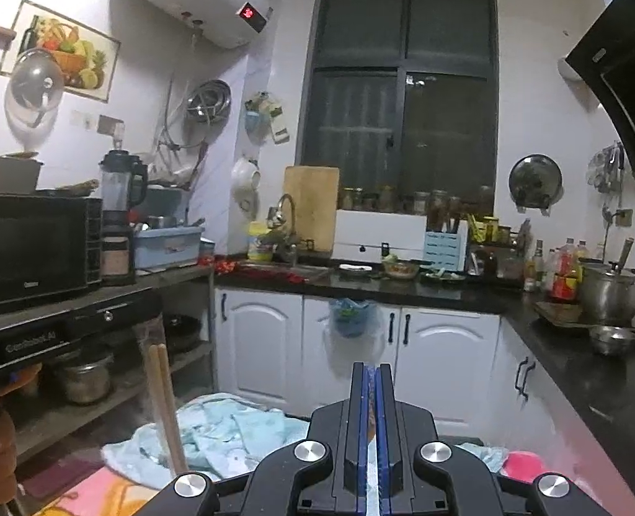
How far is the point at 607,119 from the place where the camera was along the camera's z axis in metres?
1.41

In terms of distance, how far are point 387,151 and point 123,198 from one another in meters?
1.50

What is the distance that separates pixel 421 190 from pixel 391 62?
835mm

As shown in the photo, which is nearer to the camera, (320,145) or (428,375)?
(428,375)

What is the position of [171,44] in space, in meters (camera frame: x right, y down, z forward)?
(-0.771, -1.073, 1.613)

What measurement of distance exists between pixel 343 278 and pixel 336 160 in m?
0.84

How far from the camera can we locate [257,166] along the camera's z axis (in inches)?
86.11

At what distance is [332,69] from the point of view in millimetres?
2202

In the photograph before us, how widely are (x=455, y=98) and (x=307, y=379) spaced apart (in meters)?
1.73

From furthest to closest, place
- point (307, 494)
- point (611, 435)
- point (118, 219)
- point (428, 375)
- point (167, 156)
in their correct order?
point (167, 156) → point (428, 375) → point (118, 219) → point (611, 435) → point (307, 494)

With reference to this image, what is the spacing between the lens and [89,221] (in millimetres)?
976

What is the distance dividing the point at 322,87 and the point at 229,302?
1.44 meters

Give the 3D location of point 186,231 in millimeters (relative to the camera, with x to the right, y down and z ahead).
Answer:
(-546, -116, 1525)

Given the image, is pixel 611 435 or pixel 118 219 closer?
pixel 611 435

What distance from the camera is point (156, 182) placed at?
1.51 metres

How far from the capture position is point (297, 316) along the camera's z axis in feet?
5.27

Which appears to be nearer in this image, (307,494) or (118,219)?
(307,494)

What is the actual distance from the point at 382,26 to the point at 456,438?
237.7cm

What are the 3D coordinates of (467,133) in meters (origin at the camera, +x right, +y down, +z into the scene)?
(0.829, -0.719, 1.958)

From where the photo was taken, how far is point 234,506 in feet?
0.21

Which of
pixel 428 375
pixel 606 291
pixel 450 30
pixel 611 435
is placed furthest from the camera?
pixel 450 30

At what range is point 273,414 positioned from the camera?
0.72 m

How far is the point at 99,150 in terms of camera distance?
1373mm
